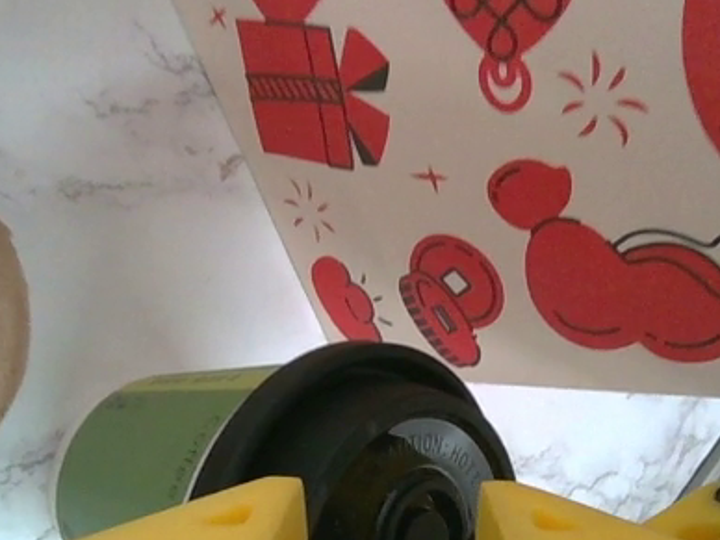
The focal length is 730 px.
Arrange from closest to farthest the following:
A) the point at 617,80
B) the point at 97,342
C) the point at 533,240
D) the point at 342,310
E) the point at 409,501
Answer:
1. the point at 409,501
2. the point at 617,80
3. the point at 533,240
4. the point at 97,342
5. the point at 342,310

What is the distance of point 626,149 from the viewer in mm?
172

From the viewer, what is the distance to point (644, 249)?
0.18 metres

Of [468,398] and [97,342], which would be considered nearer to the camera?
[468,398]

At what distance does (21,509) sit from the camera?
0.21 m

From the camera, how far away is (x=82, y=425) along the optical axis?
0.21 m

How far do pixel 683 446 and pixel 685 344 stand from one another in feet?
1.22

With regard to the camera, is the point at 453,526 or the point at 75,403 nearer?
the point at 453,526

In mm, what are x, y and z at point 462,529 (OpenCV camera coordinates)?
(22, 55, 152)

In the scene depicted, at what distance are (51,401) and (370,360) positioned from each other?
0.11m

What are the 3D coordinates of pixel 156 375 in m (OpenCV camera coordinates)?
(-0.067, 0.035, 0.241)

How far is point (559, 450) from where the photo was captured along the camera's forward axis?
0.40 m

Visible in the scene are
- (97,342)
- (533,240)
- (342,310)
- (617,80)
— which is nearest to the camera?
(617,80)

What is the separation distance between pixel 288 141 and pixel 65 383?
0.346 ft

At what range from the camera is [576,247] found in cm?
19.6

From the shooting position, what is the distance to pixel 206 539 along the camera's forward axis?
7.3 cm

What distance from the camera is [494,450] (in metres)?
0.17

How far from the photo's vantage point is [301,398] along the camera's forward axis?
14.7cm

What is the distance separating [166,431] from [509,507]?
4.44 inches

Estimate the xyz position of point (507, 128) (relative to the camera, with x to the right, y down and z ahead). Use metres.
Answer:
(0.039, -0.037, 0.192)

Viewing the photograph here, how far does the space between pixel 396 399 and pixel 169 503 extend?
55 millimetres

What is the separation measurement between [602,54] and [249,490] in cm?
12.9

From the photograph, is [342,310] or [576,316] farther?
[342,310]
